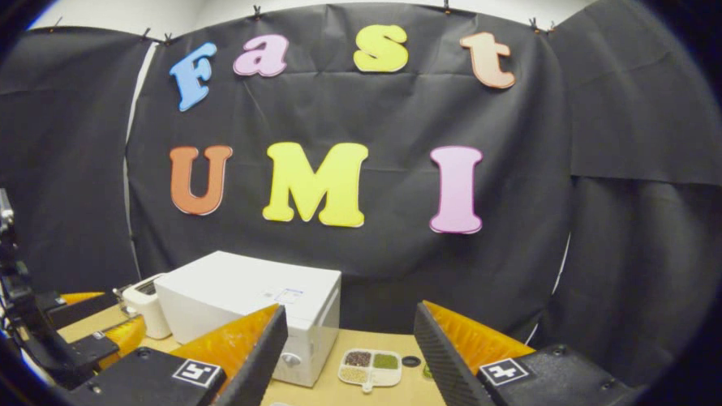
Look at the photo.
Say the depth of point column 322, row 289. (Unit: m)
I'd say 0.607 m.
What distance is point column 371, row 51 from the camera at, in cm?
I'd say 79.5 cm.
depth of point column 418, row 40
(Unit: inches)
Its depth is about 30.2 in.
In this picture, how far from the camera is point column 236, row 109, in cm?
That's 84.8 cm.
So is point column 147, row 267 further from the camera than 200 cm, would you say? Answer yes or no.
no
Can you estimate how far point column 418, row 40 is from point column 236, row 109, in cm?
That's roughly 74.5 cm.
